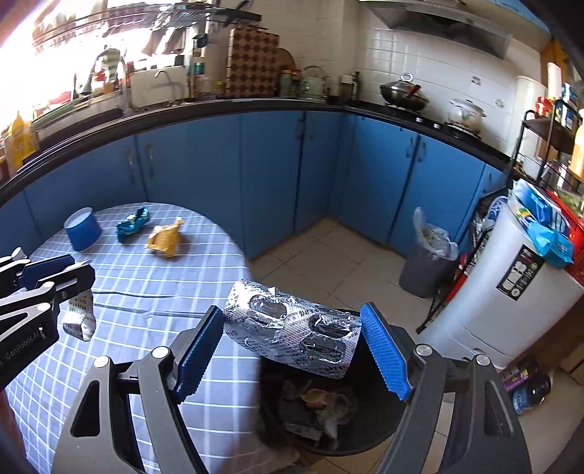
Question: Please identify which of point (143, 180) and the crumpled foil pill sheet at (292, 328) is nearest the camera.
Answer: crumpled foil pill sheet at (292, 328)

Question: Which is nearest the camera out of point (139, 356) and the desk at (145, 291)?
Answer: point (139, 356)

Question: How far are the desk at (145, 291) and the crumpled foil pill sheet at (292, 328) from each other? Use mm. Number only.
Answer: 235

